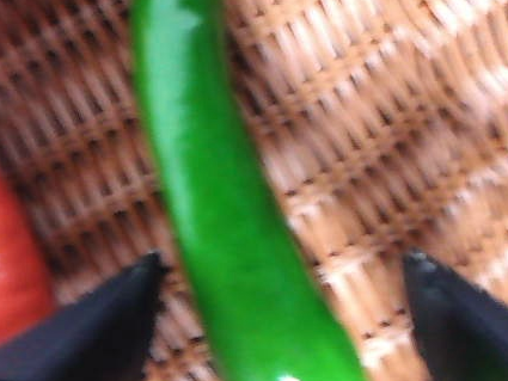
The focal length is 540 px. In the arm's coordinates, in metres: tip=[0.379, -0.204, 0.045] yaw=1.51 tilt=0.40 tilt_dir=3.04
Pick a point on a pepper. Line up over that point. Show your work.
Pepper: at (214, 195)
Going straight down, the gripper lands at: (288, 288)
Error right in the image ≈ -0.016 m
Error up in the image ≈ 0.021 m
Image right, in the arm's axes = (cos(yaw), sin(yaw)) = (cos(1.51), sin(1.51)) = (0.061, 0.998)
Image up, in the arm's axes = (-sin(yaw), cos(yaw)) = (-0.998, 0.061)
Move = error right × image right + error up × image up = -0.016 × (0.061, 0.998) + 0.021 × (-0.998, 0.061) = (-0.022, -0.015) m
Goal = tip + move = (0.379, -0.204) + (-0.022, -0.015) = (0.357, -0.219) m
Distance to move = √((-0.022)² + (-0.015)²) = 0.027 m
Already lined up (within 0.02 m)? 0.027 ≥ 0.02, so no
